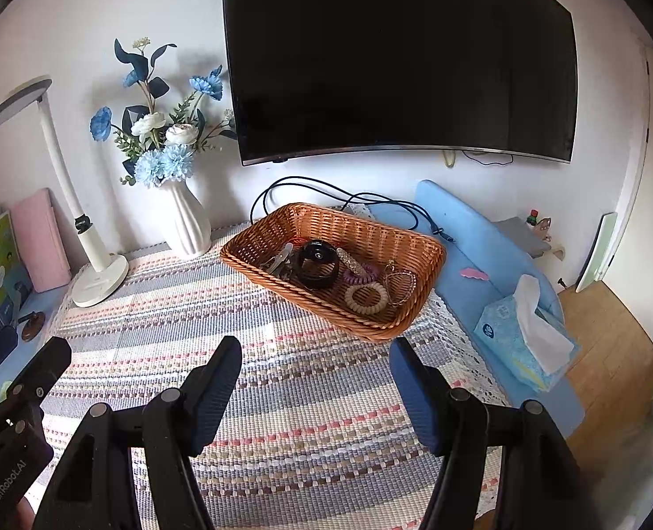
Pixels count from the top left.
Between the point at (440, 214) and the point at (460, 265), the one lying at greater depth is the point at (440, 214).
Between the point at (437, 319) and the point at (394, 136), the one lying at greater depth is the point at (394, 136).
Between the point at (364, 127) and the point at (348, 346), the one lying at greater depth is the point at (364, 127).
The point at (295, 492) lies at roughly 18 cm from the camera.
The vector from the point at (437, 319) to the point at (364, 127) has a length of 33 cm.
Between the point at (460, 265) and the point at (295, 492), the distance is 42 cm.
